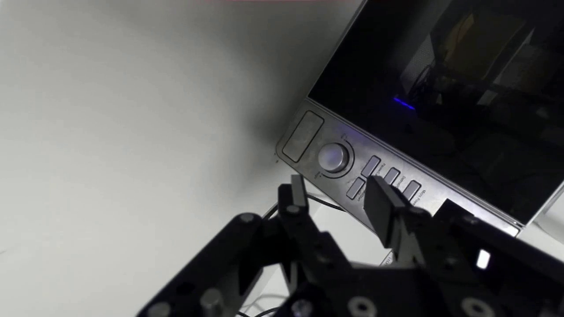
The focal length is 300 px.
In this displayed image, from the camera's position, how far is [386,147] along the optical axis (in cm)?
29.9

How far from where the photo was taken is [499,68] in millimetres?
265

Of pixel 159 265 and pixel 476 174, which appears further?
pixel 159 265

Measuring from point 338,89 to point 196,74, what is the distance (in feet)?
0.528

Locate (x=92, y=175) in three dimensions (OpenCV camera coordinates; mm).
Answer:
(-145, 14, 237)

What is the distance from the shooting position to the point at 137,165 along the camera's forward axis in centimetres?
26.0

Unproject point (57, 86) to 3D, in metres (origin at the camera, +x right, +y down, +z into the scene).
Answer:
(-0.137, -0.044, 0.187)

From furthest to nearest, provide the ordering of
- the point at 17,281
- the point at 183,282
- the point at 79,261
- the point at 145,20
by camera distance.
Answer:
1. the point at 79,261
2. the point at 17,281
3. the point at 145,20
4. the point at 183,282

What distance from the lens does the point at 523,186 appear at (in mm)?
242

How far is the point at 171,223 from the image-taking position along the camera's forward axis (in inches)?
13.15

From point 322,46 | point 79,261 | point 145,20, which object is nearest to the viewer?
point 145,20

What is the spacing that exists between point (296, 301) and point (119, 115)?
20.3 cm

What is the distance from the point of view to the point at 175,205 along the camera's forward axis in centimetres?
32.3

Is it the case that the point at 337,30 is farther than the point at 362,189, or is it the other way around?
the point at 337,30

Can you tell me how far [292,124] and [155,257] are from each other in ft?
0.729

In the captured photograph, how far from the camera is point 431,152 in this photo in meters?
0.279

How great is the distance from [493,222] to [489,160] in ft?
0.170

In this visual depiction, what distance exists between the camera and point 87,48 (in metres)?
0.187

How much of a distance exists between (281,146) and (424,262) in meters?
0.282

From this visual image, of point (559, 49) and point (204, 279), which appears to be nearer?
point (204, 279)

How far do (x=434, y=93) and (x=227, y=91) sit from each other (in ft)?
0.646

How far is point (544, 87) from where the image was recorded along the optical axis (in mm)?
248

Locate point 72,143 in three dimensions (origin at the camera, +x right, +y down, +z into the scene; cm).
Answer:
(-14.4, -1.0, 21.2)
